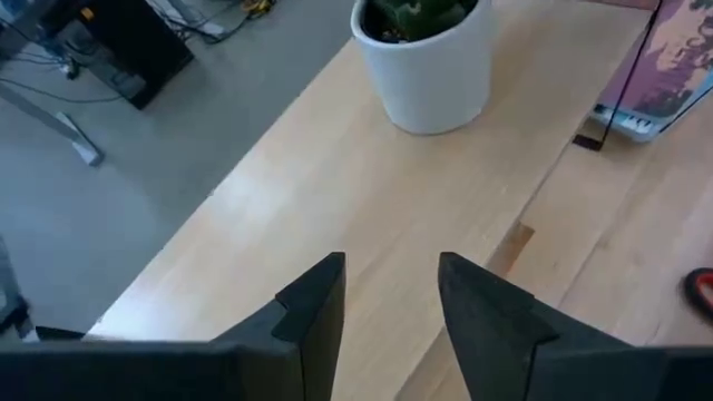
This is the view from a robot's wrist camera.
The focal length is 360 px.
- Pixel (335, 47) and pixel (172, 67): which of them is farther from the lens? Reply in plain English.
- It would be pixel (172, 67).
- Pixel (135, 47) and pixel (242, 178): which of them is farther from the lens? Reply in plain English.
- It would be pixel (135, 47).
- Pixel (312, 274) and pixel (671, 146): which of them is farther from the lens? Reply in plain English.
- It would be pixel (671, 146).
